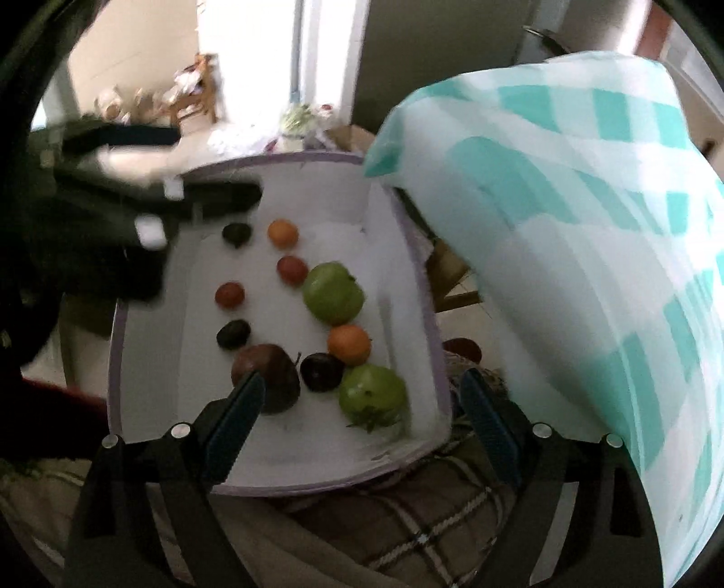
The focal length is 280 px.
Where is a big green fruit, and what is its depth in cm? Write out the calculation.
Position in the image: (332, 293)
Edge pixels: (313, 267), (351, 322)
Apparent size = sqrt((351 - 313)^2 + (322 - 267)^2) = 67 px
True size: about 6.7 cm
Distance from the camera = focal length * true size / apparent size = 280 * 6.7 / 67 = 28.0 cm
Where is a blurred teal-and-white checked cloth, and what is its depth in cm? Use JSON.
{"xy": [565, 249], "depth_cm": 8.9}
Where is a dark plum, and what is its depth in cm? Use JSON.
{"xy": [322, 372], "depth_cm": 25.2}
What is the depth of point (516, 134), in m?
0.137
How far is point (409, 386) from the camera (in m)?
0.234
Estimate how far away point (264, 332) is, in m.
0.291
